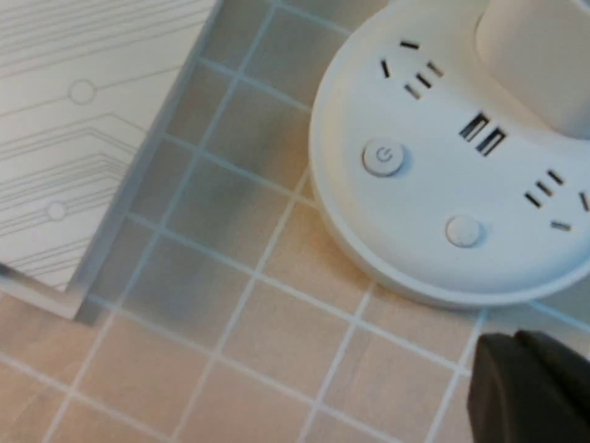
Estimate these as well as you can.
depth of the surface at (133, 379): 0.238 metres
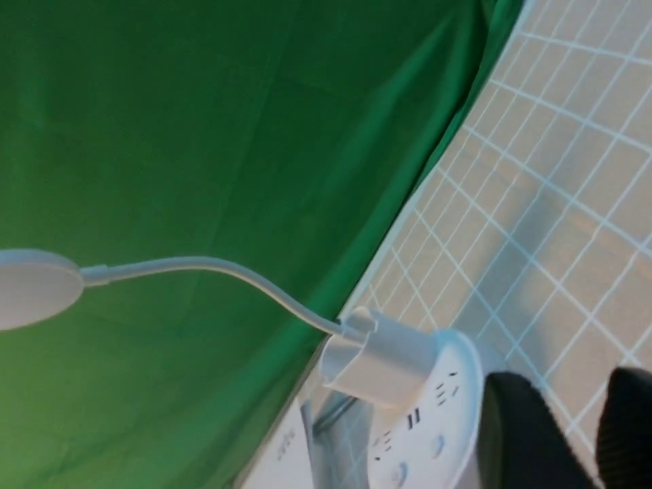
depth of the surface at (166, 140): 0.629 metres
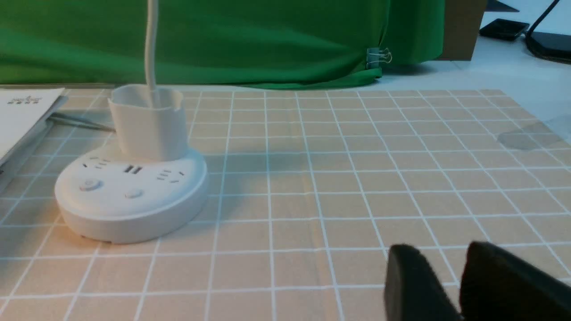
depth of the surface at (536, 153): 0.500 metres
